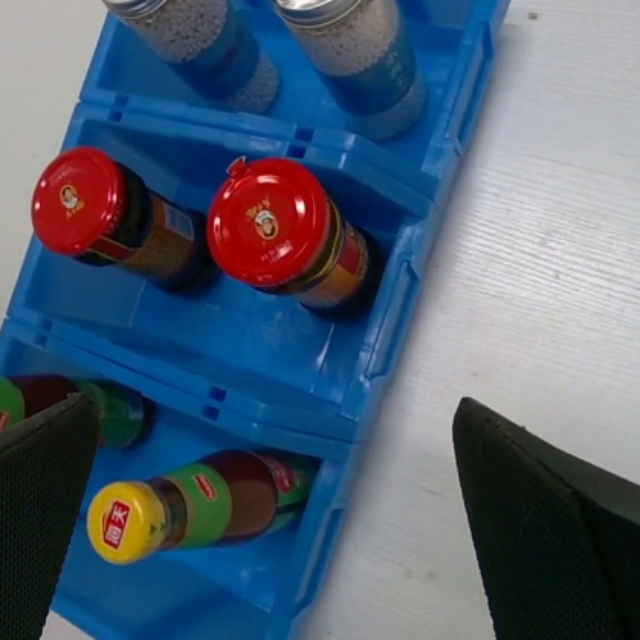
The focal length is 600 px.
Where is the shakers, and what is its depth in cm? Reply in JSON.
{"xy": [345, 19], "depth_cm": 30.1}
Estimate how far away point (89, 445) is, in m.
0.144
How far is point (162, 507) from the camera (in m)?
0.254
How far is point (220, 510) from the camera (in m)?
0.291
